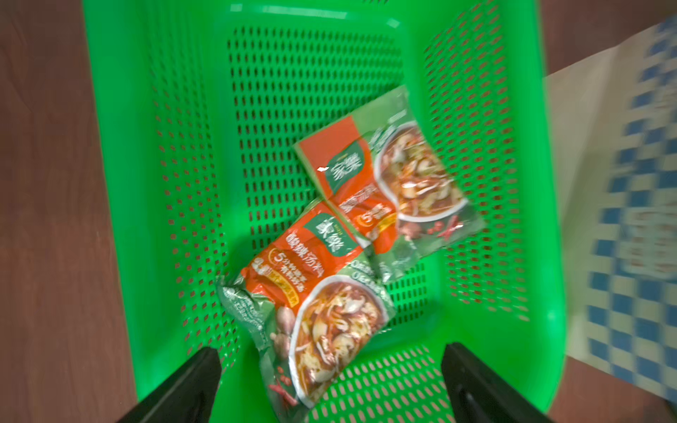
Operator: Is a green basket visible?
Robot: Yes
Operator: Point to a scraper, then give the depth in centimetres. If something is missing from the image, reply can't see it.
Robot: can't see it
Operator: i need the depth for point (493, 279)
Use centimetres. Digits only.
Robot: 20.0
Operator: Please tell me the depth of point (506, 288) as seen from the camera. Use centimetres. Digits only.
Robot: 19.1
